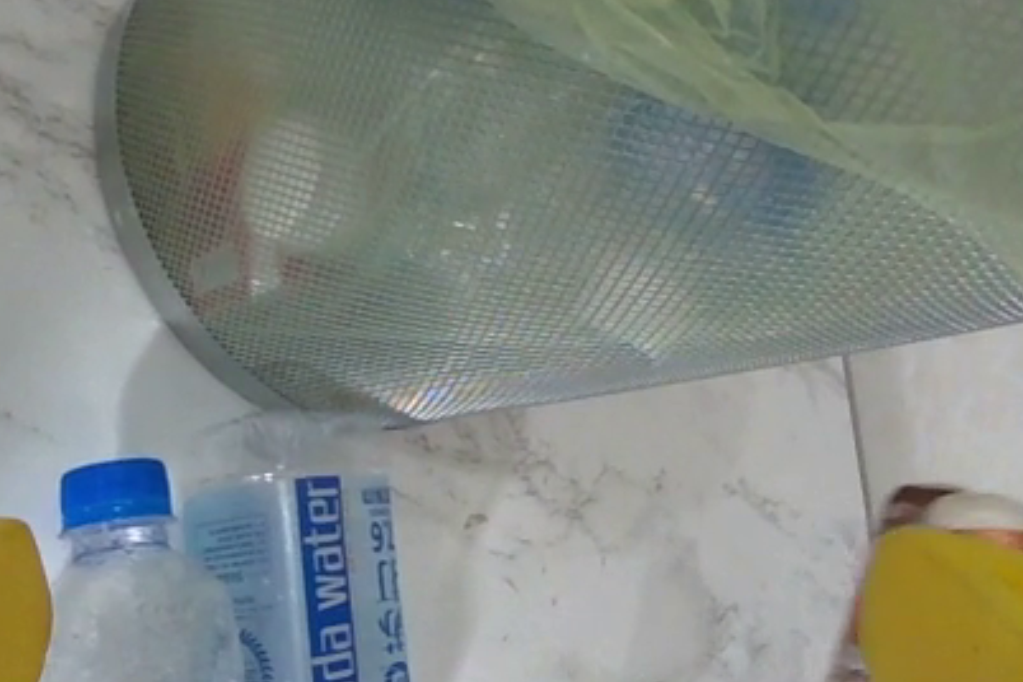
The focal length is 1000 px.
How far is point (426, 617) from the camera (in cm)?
39.1
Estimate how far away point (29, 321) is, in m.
0.31
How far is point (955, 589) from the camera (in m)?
0.08
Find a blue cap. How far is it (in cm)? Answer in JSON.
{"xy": [105, 492], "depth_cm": 27.4}
